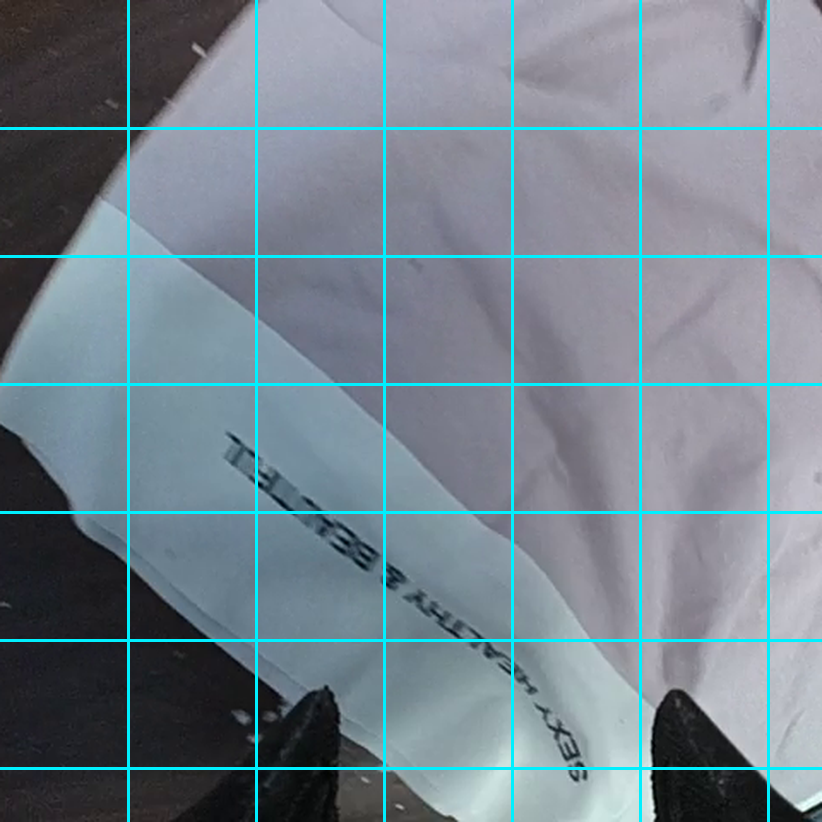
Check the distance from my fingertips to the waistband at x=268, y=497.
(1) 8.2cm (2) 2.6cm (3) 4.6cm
1
